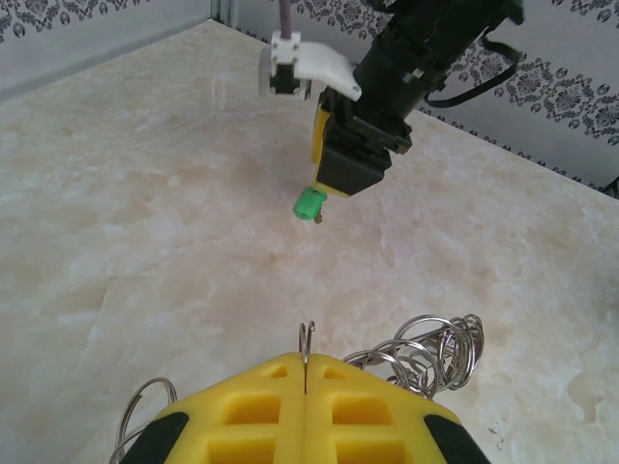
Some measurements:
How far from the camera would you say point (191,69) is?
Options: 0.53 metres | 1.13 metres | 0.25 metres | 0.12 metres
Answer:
0.53 metres
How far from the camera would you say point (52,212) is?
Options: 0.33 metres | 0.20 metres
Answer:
0.33 metres
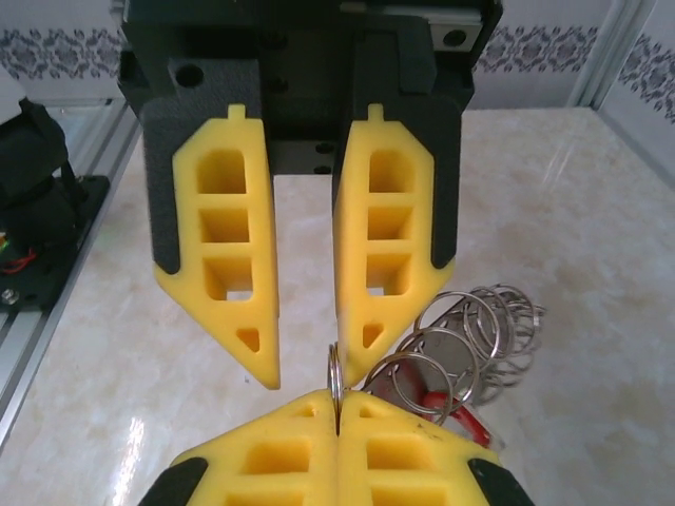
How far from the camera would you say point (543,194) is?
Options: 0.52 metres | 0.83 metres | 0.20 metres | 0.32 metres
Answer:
0.52 metres
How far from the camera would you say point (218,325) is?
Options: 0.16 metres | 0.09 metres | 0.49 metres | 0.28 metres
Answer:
0.09 metres
